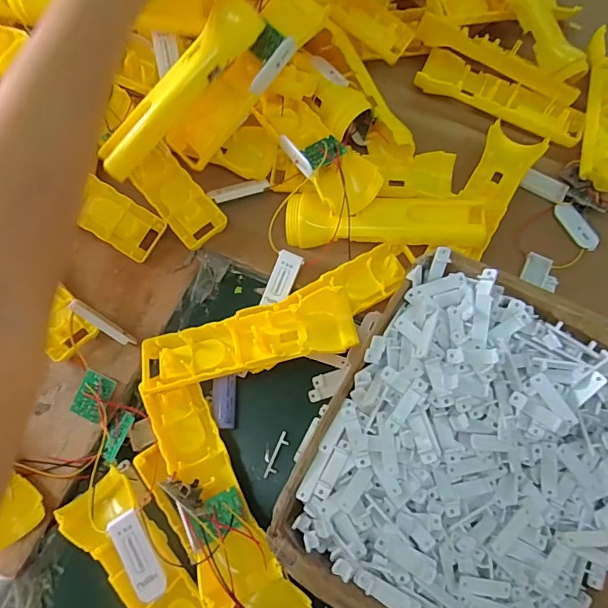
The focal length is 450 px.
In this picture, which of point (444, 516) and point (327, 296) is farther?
point (327, 296)

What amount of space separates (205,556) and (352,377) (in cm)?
14.7

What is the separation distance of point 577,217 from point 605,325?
6.11 inches

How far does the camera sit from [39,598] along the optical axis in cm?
32.4

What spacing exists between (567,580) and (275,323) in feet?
0.837

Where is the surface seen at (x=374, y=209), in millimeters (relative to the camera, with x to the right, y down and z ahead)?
(60, -80, 380)

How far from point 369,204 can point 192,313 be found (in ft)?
0.582

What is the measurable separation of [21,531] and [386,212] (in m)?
0.366

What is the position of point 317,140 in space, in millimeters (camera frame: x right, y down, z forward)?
(11, -136, 377)

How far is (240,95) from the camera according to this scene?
36.5 cm

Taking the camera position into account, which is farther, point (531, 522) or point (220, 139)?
point (220, 139)

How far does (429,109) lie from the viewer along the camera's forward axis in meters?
0.456

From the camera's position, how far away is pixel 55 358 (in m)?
0.365

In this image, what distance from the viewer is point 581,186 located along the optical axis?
41.4 centimetres

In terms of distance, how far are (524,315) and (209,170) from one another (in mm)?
287

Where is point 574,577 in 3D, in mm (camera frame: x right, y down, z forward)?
(170, 172, 284)

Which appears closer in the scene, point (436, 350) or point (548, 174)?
point (436, 350)

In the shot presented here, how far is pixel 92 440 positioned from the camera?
13.85 inches

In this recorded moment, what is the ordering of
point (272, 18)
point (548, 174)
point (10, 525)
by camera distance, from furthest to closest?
point (548, 174)
point (272, 18)
point (10, 525)

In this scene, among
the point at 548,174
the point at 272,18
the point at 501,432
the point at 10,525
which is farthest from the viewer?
the point at 548,174

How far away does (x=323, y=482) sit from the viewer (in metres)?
0.276

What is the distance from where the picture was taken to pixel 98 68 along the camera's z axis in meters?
0.258

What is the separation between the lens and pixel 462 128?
448 mm
